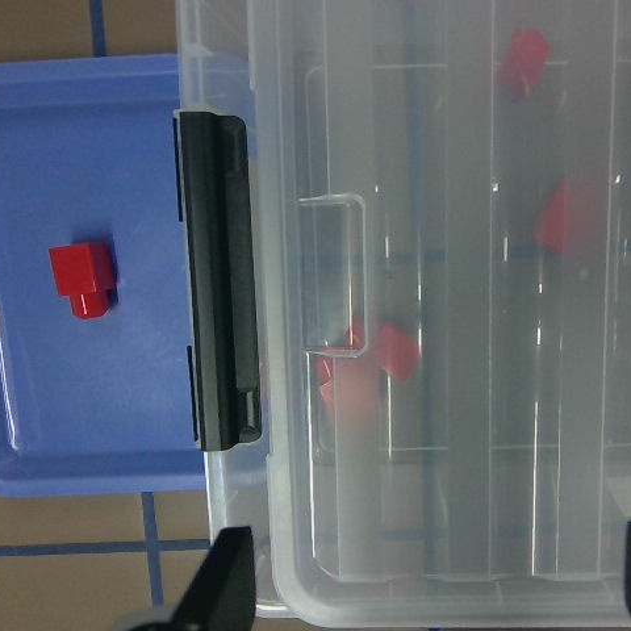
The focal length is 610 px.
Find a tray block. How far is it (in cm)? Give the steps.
Pixel: (83, 274)
Endpoints: (78, 244), (93, 318)
Size in pixels = √((93 − 78)² + (318 − 244)²) = 76 px
True size ≈ 5.8 cm
Depth = focal length × true size / size in pixels = 610 × 5.8 / 76 = 46.6 cm
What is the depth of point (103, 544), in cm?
51.8
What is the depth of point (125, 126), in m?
0.469
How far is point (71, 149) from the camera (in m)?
0.472
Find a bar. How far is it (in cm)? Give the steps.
Pixel: (221, 276)
Endpoints: (209, 112), (227, 449)
Size in pixels = √((227 − 209)² + (449 − 112)²) = 337 px
True size ≈ 17.1 cm
Depth = focal length × true size / size in pixels = 610 × 17.1 / 337 = 31.0 cm
